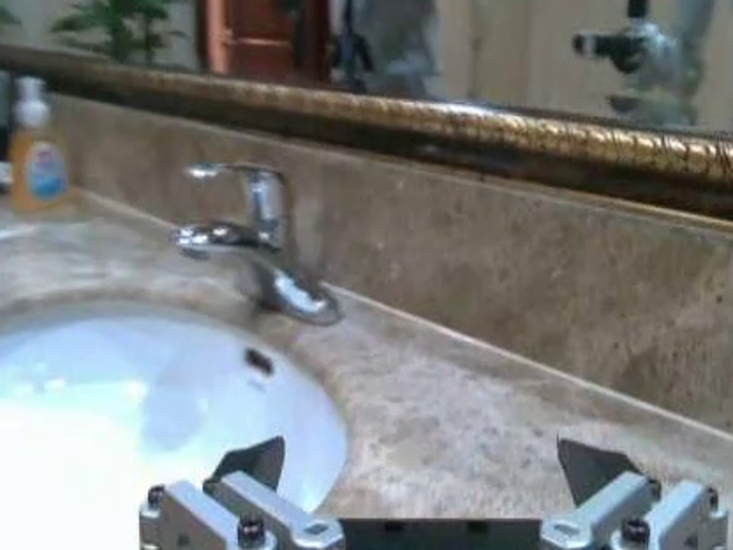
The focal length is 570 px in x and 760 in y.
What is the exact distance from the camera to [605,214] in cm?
49.2

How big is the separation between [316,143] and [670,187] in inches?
15.75

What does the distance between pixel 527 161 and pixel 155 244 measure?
545mm

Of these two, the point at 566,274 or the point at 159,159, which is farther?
the point at 159,159

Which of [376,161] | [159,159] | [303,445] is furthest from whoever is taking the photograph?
[159,159]

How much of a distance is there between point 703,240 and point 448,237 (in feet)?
0.782

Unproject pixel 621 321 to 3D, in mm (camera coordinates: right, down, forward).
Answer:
(226, 31, 497)

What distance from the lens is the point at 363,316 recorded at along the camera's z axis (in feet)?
2.107

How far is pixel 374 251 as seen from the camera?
0.661m

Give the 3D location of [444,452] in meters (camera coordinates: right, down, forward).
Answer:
(0.060, 0.102, 0.436)

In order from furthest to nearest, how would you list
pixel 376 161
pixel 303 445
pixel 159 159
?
pixel 159 159
pixel 376 161
pixel 303 445

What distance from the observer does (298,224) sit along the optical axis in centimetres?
73.2

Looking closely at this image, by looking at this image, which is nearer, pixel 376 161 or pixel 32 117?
pixel 376 161

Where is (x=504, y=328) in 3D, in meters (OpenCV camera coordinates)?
(0.139, 0.041, 0.570)

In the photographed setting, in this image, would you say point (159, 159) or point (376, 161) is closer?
point (376, 161)

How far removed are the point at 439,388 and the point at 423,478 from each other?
0.372ft

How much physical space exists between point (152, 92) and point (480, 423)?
65.0cm

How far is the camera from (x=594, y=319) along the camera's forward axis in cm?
51.1

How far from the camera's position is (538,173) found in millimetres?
525

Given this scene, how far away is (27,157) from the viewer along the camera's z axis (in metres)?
0.938

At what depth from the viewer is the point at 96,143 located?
100.3 centimetres

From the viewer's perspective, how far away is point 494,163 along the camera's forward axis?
0.549 m

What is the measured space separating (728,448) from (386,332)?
32.0cm
